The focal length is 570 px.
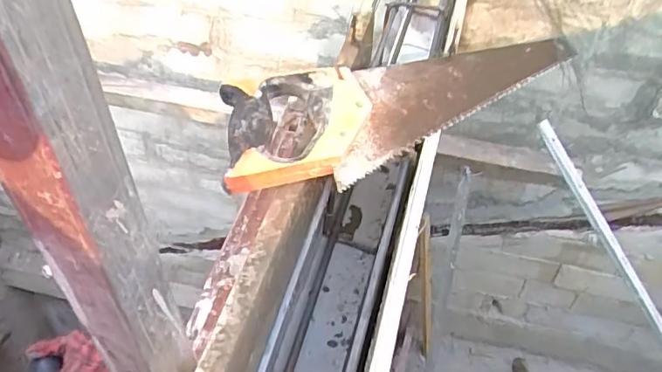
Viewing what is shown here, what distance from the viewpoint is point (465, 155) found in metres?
2.068

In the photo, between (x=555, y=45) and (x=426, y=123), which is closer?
(x=426, y=123)

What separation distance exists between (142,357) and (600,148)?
2.530 metres

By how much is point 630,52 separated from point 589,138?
1.467 ft

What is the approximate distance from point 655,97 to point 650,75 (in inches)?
4.20

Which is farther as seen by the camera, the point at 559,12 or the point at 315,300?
the point at 559,12

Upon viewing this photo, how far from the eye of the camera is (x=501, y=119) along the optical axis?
8.210 ft

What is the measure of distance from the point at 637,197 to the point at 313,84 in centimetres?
247.9

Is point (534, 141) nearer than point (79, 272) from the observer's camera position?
No

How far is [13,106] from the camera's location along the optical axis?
183 millimetres

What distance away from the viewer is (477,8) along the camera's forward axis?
2211mm

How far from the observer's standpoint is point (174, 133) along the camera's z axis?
2.775 meters

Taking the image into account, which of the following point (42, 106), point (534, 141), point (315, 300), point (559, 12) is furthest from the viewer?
point (534, 141)

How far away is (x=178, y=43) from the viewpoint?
96.21 inches

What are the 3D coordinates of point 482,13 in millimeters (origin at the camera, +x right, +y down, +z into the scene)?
(588, -670, 2203)

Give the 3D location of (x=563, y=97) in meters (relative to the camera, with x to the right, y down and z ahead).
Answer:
(0.968, -0.369, 2.360)

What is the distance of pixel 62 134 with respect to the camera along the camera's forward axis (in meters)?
0.200

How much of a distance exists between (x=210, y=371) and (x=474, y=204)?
257.5 cm

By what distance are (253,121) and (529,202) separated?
2.440 m

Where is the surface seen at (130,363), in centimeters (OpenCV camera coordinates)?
(-11.2, 9.9, 31.8)

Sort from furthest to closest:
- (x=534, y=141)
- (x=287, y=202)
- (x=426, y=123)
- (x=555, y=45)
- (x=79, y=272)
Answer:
(x=534, y=141), (x=555, y=45), (x=426, y=123), (x=287, y=202), (x=79, y=272)

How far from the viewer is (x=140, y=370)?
322 millimetres

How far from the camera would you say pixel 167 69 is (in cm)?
257.9
